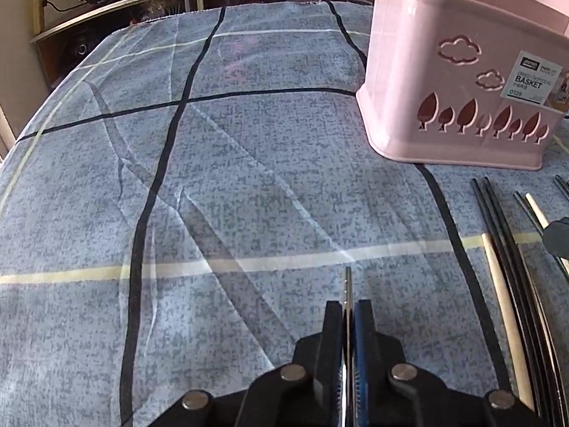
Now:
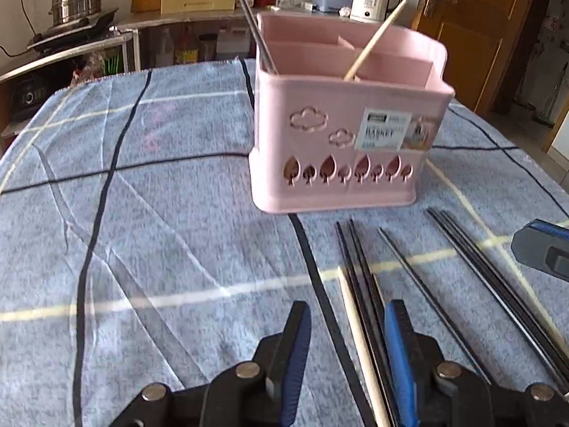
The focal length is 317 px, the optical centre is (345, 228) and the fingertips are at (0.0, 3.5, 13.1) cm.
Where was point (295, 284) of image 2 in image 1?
[436, 251]
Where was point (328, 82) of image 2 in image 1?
[489, 10]
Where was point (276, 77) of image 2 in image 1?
out of view
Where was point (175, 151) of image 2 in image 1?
[264, 83]
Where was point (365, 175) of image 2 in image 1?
[503, 128]
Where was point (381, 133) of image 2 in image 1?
[530, 83]
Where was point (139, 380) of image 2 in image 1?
[220, 376]
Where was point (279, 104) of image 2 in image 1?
[429, 26]
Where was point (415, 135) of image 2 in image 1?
[560, 92]
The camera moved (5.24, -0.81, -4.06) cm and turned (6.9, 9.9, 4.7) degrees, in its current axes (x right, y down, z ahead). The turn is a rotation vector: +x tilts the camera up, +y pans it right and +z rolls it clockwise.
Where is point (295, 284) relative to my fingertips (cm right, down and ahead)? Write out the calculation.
In image 1: (436, 251)
Lens distortion: small
Corrected for the turn = (436, 251) rotated by (-6.9, -9.9, -4.7) degrees = (383, 283)
Parallax in x = 383 − 295 = 88 px
Pixels from centre = 383 − 345 = 38 px
Depth = (focal length × move right − pixels from centre × move ahead) / parallax = (317 × 5.24 − 38 × (-4.06)) / 88 = (1661.08 − (-154.28)) / 88 = 1815.36 / 88 = 20.6 cm
Right of the camera ≈ -3.4 cm
Down from the camera ≈ 3.7 cm
From the fingertips = (right, down, depth) − fingertips = (-3.4, 3.7, 20.6) − (0.0, 3.5, 13.1) = (-3.4, 0.2, 7.5) cm
Would the fingertips close on that exact spot? no
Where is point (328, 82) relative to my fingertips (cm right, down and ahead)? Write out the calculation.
In image 1: (489, 10)
Lens distortion: too large to triangulate
Depth ≈ 18.2 cm
Right of the camera ≈ -1.1 cm
Down from the camera ≈ -9.1 cm
From the fingertips = (right, down, depth) − fingertips = (-1.1, -9.1, 18.2) − (0.0, 3.5, 13.1) = (-1.1, -12.6, 5.1) cm
Would the fingertips close on that exact spot? no
